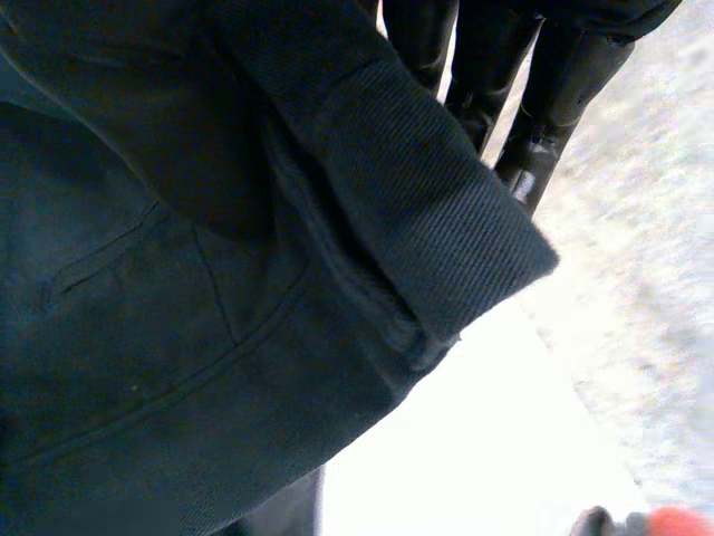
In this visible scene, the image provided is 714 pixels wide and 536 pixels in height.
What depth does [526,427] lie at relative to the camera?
1.539 feet

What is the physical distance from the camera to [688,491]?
57.4cm

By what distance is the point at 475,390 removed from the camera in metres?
0.43

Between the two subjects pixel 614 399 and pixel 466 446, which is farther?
pixel 614 399

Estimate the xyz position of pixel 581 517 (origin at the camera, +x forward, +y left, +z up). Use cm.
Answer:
(43.6, -22.9, -25.4)

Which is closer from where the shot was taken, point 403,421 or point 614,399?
point 403,421

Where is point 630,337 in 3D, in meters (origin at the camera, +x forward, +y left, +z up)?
(0.592, -0.377, -0.100)

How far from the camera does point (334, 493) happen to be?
0.26 metres

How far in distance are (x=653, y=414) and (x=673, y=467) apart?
0.236 ft

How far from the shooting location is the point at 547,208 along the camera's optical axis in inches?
24.95

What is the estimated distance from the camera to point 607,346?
1.996 feet

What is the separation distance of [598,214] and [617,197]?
32 mm

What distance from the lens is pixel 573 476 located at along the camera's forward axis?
1.598 feet

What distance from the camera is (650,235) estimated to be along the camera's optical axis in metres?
0.57

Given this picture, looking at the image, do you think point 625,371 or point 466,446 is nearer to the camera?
point 466,446

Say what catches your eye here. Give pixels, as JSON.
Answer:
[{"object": "cloth", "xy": [167, 313]}]

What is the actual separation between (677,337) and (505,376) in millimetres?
254

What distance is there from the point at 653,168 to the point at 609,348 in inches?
9.75
